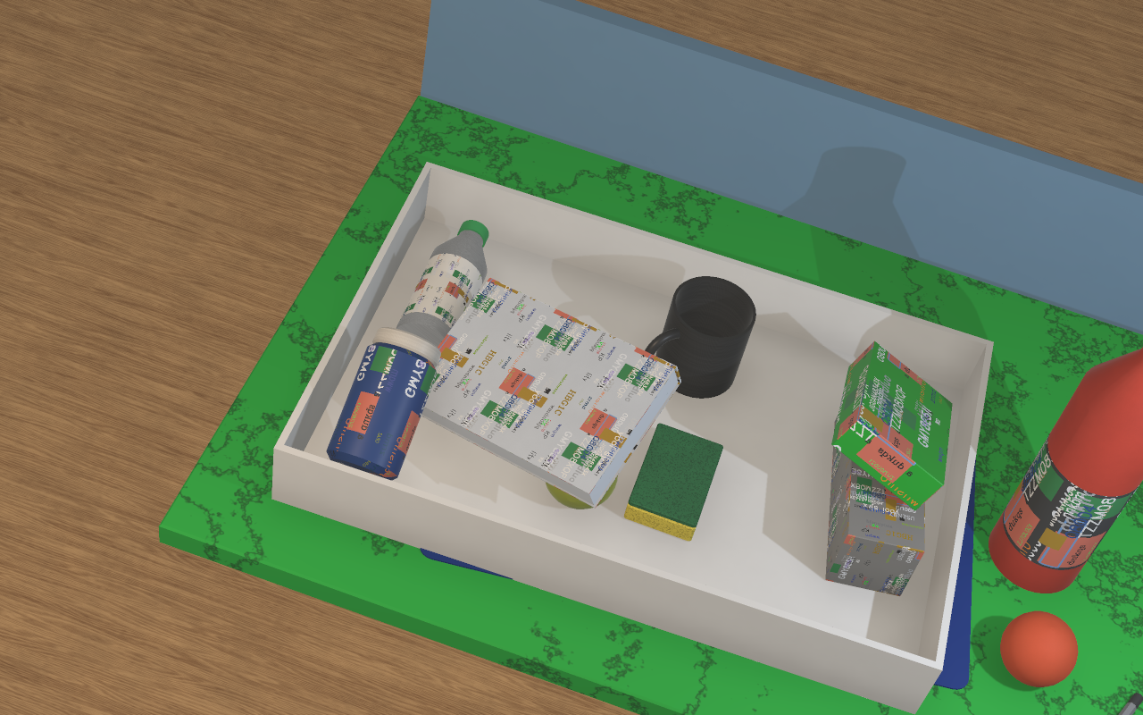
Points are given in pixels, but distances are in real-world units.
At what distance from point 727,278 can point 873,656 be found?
44.8 centimetres

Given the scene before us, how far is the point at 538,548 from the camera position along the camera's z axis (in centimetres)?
145.7

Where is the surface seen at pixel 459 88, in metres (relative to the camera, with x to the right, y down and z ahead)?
(-0.129, -0.308, 1.939)

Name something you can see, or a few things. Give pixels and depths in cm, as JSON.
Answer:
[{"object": "jar", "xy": [385, 403], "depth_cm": 147.9}, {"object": "mug", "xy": [699, 351], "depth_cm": 162.1}]

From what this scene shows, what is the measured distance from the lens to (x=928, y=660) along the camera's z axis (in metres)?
1.424

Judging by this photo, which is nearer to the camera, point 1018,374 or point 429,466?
point 429,466

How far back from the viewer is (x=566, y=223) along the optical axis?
172.4 cm

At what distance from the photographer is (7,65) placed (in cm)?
291.5

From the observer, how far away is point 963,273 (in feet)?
6.259

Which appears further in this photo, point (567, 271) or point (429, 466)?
point (567, 271)

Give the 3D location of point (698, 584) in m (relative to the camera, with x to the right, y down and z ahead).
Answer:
(0.108, 0.193, 1.437)

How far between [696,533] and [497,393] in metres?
0.226

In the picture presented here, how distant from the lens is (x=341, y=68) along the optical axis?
3.047 meters

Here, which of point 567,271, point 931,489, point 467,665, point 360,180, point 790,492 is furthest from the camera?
point 360,180

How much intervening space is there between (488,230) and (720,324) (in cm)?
26.4

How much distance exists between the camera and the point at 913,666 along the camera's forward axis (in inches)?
56.15

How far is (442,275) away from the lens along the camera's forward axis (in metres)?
1.642

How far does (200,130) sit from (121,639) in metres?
1.004
